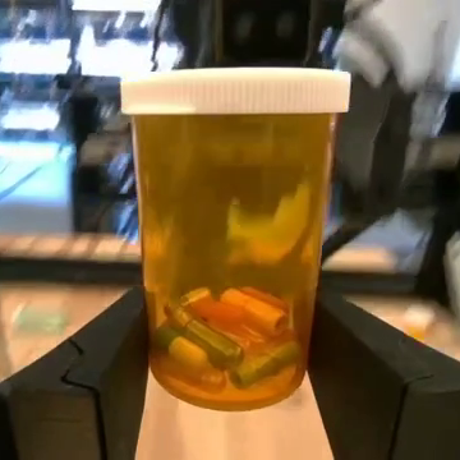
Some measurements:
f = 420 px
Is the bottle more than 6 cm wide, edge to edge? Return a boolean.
false
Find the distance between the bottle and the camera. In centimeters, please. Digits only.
8.0
